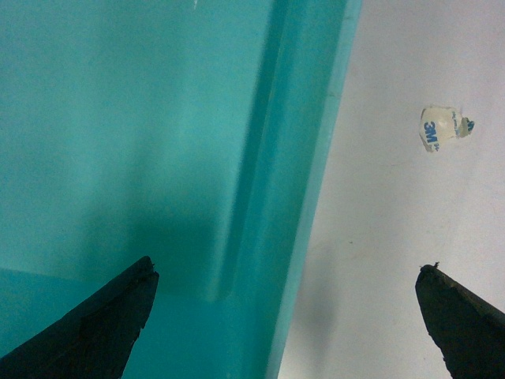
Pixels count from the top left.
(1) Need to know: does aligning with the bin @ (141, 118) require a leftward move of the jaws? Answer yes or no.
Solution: Yes.
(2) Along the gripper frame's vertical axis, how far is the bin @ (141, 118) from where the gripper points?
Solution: Up 2.1 cm.
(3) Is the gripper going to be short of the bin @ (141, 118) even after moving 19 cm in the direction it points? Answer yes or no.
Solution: No.
